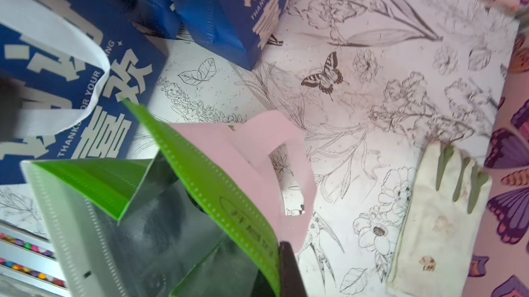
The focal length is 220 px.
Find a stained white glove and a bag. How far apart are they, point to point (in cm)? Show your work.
Stained white glove: at (428, 273), depth ~ 39.4 cm
Bag: at (232, 1), depth ~ 24.3 cm
Offset across the image ~ 49.5 cm
Depth offset = 39.4 - 24.3 = 15.1 cm
Total distance = sqrt(offset across the image**2 + depth offset**2) = sqrt(49.5**2 + 15.1**2) = 51.8 cm
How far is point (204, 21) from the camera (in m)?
0.293
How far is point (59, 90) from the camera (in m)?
0.224
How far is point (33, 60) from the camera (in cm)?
19.8
